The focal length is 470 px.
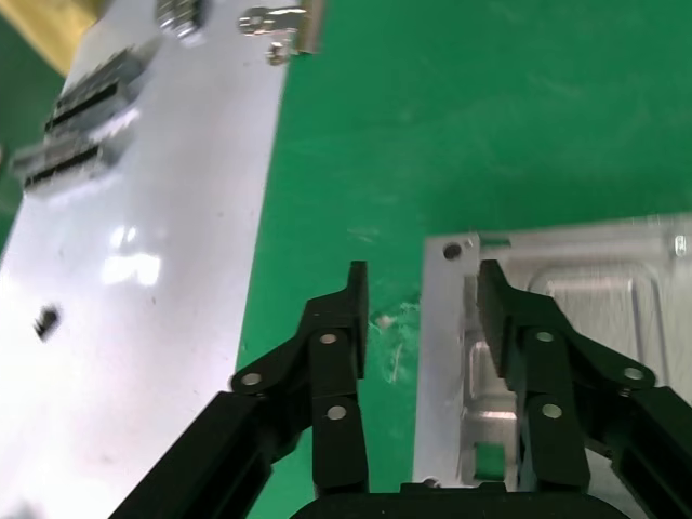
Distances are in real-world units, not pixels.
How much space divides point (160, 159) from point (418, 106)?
1.107 ft

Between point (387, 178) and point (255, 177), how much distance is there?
0.21m

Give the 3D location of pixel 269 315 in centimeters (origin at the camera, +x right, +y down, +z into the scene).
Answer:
(-4.1, 3.0, 26.1)

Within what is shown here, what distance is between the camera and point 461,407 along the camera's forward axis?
0.18 metres

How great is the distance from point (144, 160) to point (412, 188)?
0.37m

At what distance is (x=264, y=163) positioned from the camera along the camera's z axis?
44.1cm

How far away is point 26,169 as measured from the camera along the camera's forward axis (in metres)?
0.58

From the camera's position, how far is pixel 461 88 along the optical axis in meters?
0.25

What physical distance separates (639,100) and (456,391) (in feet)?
0.52

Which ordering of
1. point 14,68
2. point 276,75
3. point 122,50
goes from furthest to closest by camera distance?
point 14,68 → point 122,50 → point 276,75

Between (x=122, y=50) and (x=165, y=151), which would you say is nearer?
(x=165, y=151)

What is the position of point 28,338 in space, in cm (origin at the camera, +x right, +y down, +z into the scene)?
(-31.3, 7.9, 49.4)

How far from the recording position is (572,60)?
0.23 meters

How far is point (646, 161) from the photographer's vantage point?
19.7 cm

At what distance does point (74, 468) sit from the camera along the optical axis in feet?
1.34

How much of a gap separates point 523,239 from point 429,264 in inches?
1.67

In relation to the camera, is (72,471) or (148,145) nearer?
(72,471)

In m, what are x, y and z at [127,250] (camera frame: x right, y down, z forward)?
(-0.210, -0.009, 0.476)

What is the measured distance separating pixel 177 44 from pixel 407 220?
1.531 feet

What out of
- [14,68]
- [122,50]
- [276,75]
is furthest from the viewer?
[14,68]

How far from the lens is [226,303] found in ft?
1.30

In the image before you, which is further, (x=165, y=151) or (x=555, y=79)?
(x=165, y=151)

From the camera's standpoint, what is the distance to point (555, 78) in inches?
9.06
